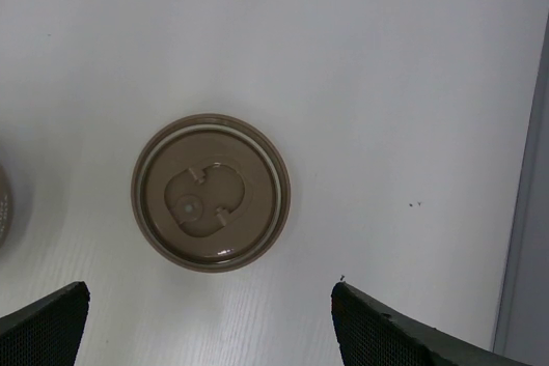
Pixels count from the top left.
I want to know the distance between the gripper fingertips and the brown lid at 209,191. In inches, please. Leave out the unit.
6.4
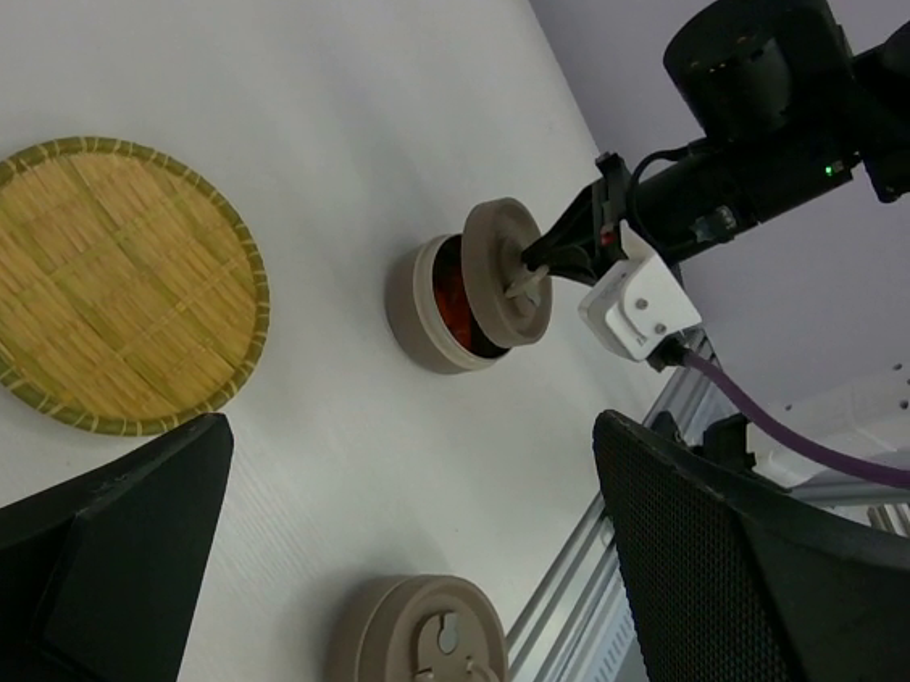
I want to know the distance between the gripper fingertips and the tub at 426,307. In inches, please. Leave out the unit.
13.4
